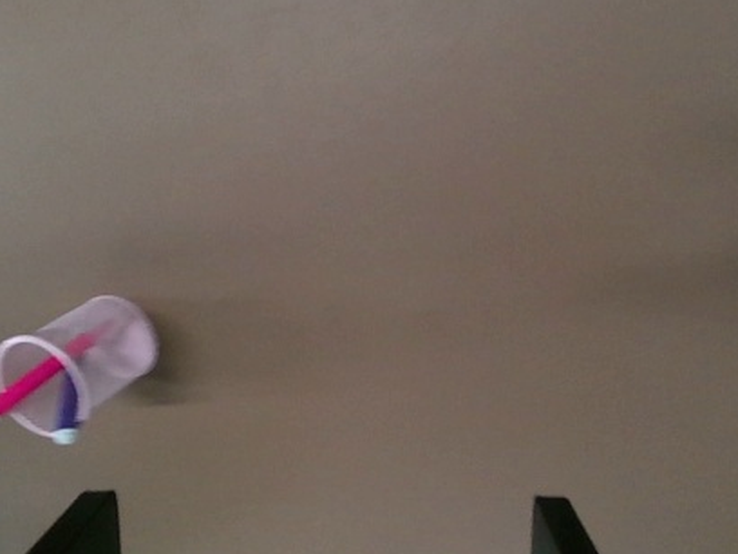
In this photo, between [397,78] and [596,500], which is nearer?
[397,78]

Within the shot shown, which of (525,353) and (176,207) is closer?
(525,353)

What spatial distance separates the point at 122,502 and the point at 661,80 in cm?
63.0

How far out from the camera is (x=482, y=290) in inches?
20.30

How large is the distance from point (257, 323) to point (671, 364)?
1.059 ft

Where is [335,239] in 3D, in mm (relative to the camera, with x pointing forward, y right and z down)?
(540, -26, -29)

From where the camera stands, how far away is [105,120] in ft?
1.875

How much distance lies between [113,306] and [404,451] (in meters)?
0.281

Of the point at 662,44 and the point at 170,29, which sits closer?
the point at 662,44

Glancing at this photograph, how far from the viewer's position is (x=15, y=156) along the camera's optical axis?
24.19 inches

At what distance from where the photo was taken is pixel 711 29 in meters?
0.410

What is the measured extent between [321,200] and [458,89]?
0.134m

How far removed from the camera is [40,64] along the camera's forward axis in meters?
0.574

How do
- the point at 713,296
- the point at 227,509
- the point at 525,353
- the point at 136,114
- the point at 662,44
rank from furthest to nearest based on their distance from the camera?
the point at 227,509 > the point at 136,114 > the point at 525,353 > the point at 713,296 > the point at 662,44

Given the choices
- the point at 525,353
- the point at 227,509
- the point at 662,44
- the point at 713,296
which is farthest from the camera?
the point at 227,509

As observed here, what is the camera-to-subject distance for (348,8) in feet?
1.561

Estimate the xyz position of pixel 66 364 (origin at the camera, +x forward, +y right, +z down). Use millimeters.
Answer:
(546, -235, 68)

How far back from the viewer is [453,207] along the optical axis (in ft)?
1.642

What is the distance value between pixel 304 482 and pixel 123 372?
0.610ft

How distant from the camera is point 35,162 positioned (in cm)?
60.9

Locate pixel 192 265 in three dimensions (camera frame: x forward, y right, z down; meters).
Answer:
(0.592, -0.148, -0.010)

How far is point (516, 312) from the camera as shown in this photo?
20.16 inches

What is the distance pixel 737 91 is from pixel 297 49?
0.291m
